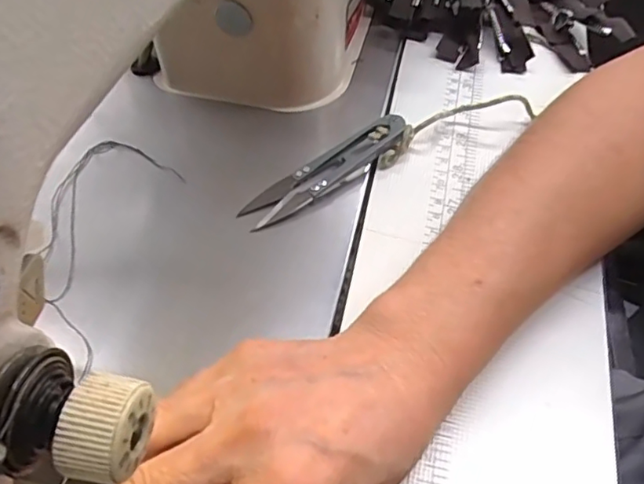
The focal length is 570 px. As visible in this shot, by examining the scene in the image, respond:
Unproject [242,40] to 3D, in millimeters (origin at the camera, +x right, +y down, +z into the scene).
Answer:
(-43, -108, 309)

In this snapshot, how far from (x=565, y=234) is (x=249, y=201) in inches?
6.04

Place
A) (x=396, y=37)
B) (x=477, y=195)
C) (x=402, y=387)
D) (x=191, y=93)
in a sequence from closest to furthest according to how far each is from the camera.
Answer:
(x=402, y=387) < (x=477, y=195) < (x=191, y=93) < (x=396, y=37)

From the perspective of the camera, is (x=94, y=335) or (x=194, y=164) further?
(x=194, y=164)

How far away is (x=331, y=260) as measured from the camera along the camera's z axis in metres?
0.285

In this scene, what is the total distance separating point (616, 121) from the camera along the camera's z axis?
0.260 metres

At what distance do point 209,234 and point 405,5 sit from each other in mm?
204

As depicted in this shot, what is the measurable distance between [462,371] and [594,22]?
10.72 inches

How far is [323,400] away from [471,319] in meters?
0.069

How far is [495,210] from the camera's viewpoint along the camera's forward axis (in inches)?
9.62

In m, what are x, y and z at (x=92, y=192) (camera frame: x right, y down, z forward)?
(-0.122, -0.026, 0.306)

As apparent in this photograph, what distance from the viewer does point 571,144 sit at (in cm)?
25.8

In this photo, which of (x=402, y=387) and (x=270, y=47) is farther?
(x=270, y=47)

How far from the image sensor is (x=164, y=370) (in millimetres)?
252

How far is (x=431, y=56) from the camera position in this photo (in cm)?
37.5

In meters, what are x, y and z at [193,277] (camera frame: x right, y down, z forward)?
(-0.063, 0.017, 0.280)

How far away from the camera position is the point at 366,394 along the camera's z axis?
0.198 metres

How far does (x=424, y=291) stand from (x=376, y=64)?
194 millimetres

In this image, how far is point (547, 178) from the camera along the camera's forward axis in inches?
9.87

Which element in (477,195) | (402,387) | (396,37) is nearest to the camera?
(402,387)

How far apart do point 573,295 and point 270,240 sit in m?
0.148

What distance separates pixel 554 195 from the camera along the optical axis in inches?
9.77
